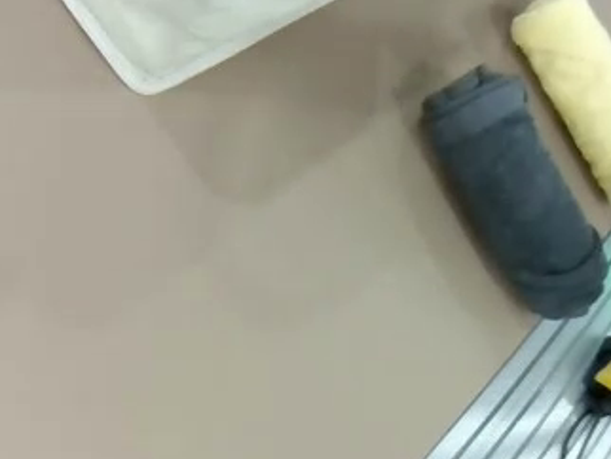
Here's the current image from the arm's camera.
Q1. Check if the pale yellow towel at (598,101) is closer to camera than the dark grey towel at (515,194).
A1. Nope

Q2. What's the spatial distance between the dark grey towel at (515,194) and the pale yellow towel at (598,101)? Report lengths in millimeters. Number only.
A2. 177

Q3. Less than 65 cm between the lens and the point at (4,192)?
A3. Yep

